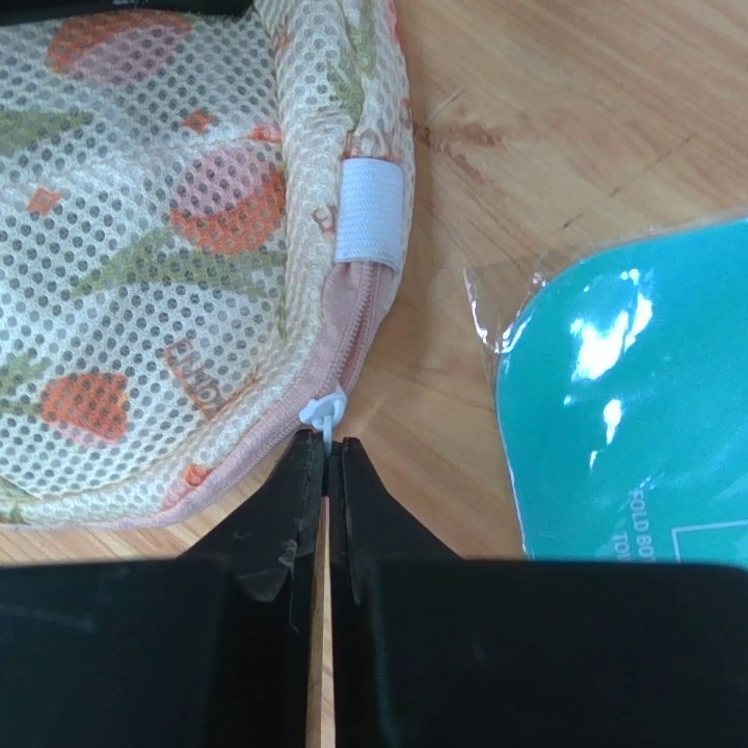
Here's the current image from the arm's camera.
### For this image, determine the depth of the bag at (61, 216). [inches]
~5.3 inches

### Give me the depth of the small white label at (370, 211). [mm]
~137 millimetres

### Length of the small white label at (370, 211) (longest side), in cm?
~2.2 centimetres

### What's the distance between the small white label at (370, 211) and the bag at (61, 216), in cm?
~6.3 centimetres

